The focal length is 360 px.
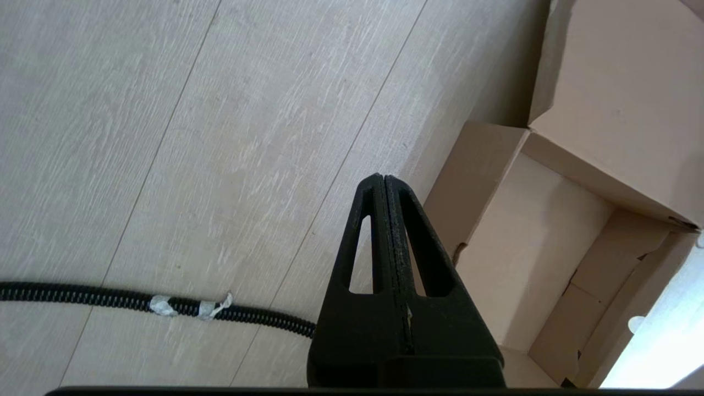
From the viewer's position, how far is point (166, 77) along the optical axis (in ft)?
1.29

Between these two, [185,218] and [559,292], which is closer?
[185,218]

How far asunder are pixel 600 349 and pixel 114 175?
67.4 cm

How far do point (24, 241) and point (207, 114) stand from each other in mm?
243

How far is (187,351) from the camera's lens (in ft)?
1.52

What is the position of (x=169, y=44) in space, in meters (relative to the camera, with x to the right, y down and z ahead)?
(-0.198, -0.173, 0.386)

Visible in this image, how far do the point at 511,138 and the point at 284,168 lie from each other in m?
0.27

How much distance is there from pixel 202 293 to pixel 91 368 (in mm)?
159

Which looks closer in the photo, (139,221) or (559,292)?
(139,221)

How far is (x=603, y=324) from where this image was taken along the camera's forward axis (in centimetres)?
50.8

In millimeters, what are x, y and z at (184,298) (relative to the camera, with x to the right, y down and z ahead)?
(-207, 120, 442)

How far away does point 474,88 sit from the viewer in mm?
486

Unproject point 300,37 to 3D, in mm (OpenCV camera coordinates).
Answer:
(-60, -194, 417)

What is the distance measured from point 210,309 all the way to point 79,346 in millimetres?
158

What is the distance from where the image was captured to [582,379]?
508 mm

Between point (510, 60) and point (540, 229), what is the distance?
259 mm

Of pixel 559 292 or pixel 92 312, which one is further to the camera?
pixel 559 292

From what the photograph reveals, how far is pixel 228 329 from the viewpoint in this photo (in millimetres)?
470

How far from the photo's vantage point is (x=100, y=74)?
377mm

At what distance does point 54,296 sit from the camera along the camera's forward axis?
397mm

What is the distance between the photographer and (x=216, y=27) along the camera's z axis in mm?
393
